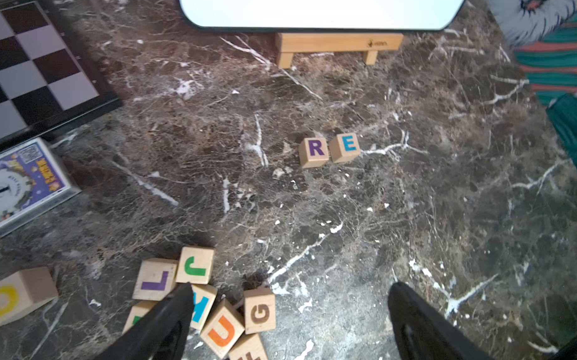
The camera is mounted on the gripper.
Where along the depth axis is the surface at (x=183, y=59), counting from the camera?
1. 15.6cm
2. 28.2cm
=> 2.
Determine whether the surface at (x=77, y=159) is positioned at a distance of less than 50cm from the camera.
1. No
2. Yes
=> 2.
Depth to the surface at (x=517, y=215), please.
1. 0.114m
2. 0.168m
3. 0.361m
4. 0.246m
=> 3.
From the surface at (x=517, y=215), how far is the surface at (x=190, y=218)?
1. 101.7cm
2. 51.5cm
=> 2.
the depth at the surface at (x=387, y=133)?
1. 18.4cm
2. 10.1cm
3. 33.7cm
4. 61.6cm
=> 3.
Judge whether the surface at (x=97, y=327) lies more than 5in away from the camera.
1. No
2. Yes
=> 2.
